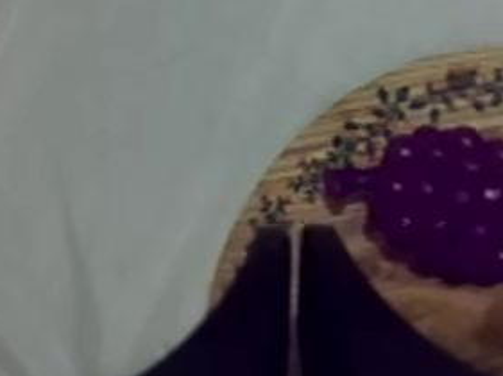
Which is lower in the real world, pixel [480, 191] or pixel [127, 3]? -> It's pixel [127, 3].
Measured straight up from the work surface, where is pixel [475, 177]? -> Its height is 5.2 cm.
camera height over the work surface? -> The camera is at 36.5 cm.
